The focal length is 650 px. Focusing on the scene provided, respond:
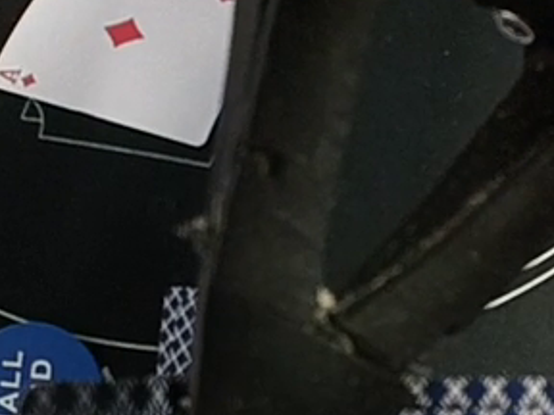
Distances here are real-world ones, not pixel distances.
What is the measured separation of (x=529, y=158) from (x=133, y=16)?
18.3 cm

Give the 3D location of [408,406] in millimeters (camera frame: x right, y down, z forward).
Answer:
(13, 20, 62)

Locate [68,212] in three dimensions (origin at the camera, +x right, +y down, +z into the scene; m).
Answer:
(-0.063, 0.000, 0.190)

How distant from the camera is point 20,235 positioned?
0.617 feet

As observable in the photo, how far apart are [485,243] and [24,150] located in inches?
6.84

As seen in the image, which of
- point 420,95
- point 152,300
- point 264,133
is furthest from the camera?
point 420,95

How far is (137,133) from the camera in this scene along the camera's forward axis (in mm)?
198

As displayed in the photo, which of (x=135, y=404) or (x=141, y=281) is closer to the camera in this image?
(x=135, y=404)

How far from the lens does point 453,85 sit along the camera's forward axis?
7.82 inches

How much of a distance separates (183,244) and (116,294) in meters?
0.024

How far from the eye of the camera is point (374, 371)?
6.0cm

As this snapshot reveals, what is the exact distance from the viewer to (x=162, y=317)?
17.6 cm

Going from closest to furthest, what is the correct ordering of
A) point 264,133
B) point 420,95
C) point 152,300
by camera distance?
point 264,133
point 152,300
point 420,95

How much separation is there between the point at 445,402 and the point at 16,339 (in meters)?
0.144

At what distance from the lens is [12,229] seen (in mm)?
189

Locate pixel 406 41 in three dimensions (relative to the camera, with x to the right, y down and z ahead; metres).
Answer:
(0.041, -0.055, 0.206)

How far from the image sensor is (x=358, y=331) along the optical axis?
0.059 metres

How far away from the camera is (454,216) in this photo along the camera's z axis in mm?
61

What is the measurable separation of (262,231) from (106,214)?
145 mm

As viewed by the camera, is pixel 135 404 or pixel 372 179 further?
pixel 372 179

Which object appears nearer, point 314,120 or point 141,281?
point 314,120

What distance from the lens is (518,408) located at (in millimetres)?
61

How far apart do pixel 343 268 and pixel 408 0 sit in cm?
9.8
